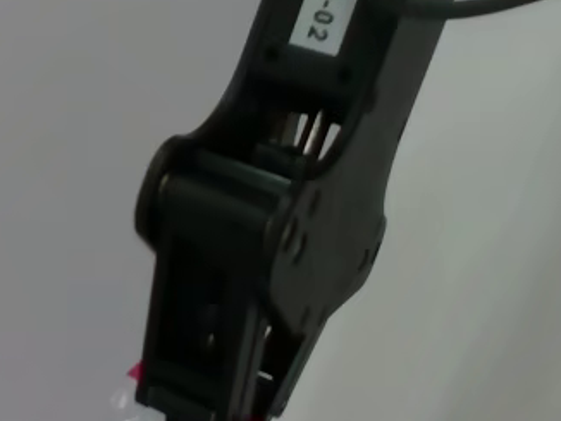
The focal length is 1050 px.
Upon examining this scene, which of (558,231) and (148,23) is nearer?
(558,231)

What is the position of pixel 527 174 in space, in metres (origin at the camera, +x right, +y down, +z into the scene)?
(0.084, -0.013, 0.374)

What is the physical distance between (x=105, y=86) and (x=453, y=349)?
222mm

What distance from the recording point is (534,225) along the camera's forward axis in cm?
35.9

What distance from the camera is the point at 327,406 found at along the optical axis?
1.279ft

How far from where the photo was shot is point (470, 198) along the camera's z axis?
39.0cm

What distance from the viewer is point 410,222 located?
16.06 inches

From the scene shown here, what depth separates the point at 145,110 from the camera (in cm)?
50.4

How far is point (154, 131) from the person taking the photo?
1.654 feet

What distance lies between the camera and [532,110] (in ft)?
1.28

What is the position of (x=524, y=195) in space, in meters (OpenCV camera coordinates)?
(0.082, -0.005, 0.370)

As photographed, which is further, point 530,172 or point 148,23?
point 148,23

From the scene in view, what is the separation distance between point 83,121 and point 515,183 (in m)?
0.20

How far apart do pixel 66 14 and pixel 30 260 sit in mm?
125

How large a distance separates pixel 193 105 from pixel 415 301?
0.19 metres

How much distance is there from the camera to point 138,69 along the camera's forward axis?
0.51 m

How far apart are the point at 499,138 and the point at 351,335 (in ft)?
0.30

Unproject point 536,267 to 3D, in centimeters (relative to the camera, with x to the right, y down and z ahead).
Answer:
(8.1, 1.8, 34.9)

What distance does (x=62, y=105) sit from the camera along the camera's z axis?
47.6cm

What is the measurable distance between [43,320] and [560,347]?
0.22m
